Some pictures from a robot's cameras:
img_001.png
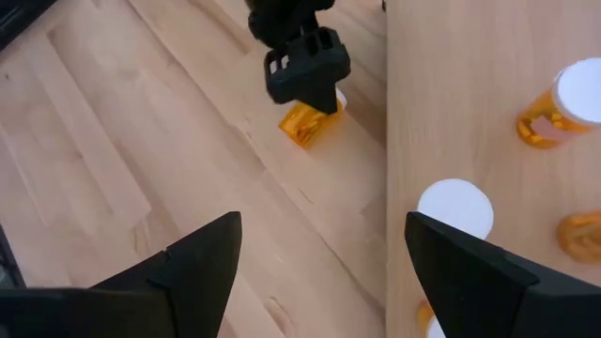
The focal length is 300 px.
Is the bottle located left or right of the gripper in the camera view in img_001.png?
right
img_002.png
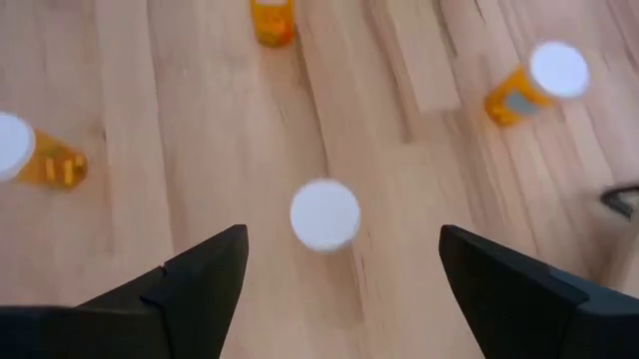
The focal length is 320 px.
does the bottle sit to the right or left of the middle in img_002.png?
right
